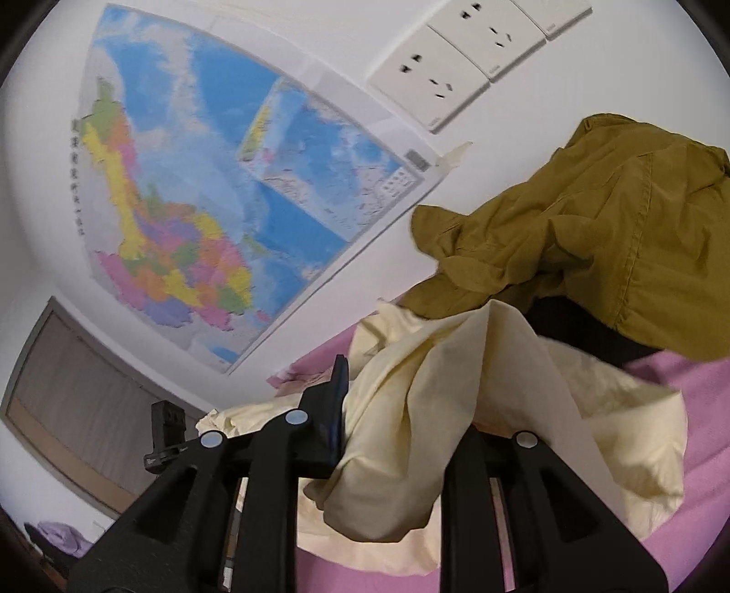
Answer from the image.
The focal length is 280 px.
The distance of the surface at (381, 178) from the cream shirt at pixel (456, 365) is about 0.24 metres.
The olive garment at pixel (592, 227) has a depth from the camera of 0.14 metres.
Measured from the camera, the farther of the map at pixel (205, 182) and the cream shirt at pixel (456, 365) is the map.
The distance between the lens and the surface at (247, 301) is 0.50 metres.
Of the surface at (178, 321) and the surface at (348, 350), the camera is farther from the surface at (178, 321).
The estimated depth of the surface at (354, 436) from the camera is 0.07 metres.
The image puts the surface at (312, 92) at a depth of 0.23 metres.
